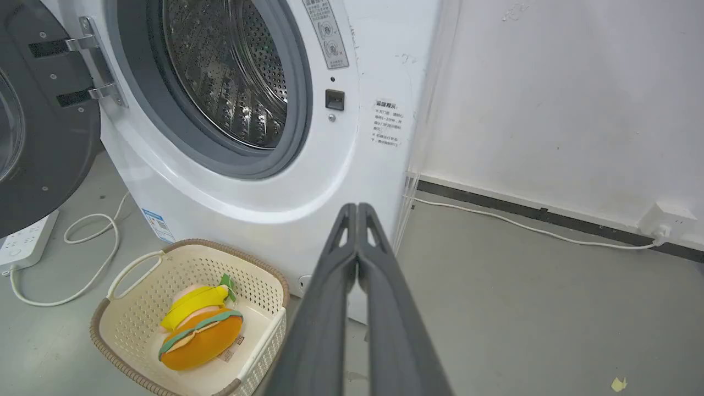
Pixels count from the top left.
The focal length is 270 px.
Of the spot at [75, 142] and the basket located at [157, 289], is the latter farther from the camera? yes
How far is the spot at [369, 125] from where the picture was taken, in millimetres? about 290mm
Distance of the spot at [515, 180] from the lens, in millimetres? about 796mm
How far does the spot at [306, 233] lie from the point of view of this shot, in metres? about 0.443m
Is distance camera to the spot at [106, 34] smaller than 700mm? yes
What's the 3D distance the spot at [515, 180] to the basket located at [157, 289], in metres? about 0.951m
